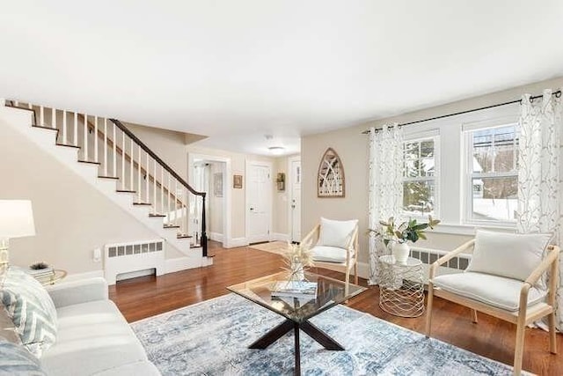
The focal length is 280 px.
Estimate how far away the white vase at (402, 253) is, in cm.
281.8
